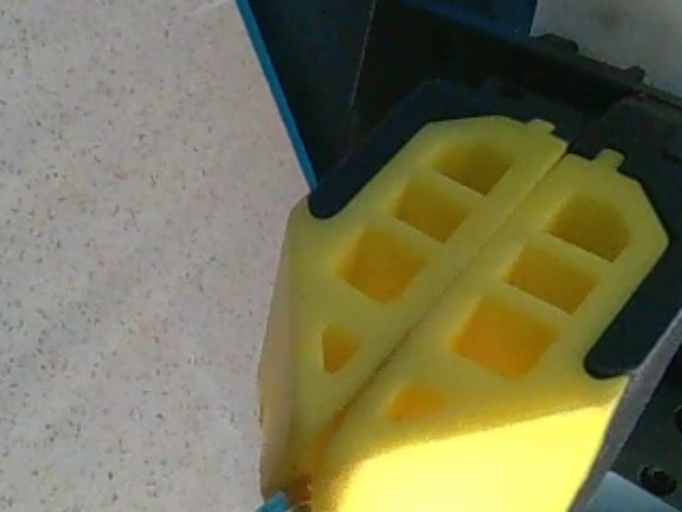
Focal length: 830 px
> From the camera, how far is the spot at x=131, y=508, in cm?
37.9
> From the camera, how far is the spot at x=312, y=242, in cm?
11.2
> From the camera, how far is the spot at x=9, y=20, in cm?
38.4
